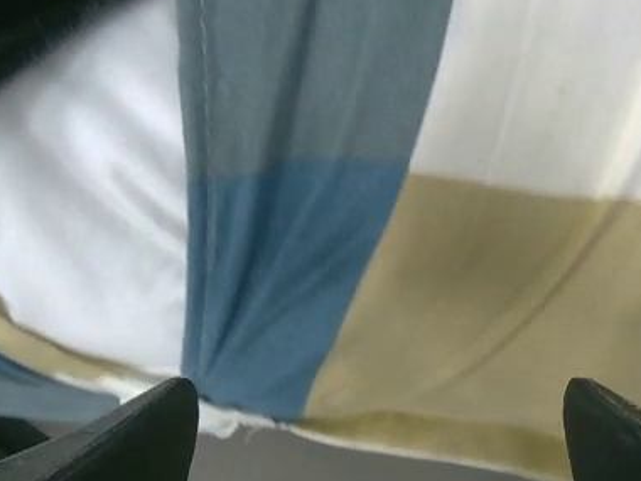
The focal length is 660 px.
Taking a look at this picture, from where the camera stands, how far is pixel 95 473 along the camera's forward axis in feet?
0.326

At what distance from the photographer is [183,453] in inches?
5.47

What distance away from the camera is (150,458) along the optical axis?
0.121 m

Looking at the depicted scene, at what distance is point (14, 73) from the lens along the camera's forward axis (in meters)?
0.151

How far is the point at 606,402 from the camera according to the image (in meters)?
0.118

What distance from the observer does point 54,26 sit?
149mm

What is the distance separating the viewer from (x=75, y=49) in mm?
162

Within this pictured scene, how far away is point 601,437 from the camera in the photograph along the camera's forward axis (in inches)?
4.59

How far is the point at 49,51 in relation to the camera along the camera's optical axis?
6.39 inches

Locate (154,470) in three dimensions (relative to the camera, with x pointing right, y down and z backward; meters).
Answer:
(-0.031, 0.043, -0.123)
